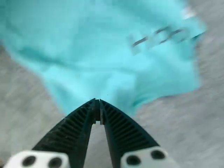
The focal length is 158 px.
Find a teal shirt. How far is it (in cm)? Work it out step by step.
Location: (105, 52)
Opposite edges: (12, 57), (193, 57)
Size in the image = 193 - 12 = 181 px
Physical size ≈ 19.6 cm
Distance = focal length * physical size / size in the image = 158 * 19.6 / 181 = 17.1 cm
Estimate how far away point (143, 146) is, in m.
0.084
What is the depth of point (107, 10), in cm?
15.4
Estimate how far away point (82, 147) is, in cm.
9.3
